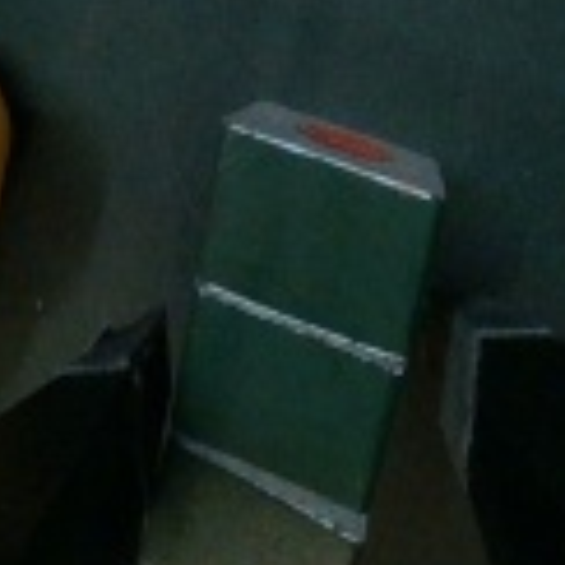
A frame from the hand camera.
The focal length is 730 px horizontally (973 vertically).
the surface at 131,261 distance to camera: 16.4 centimetres
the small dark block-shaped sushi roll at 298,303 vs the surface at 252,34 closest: The small dark block-shaped sushi roll at 298,303
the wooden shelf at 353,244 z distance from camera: Wooden shelf not found
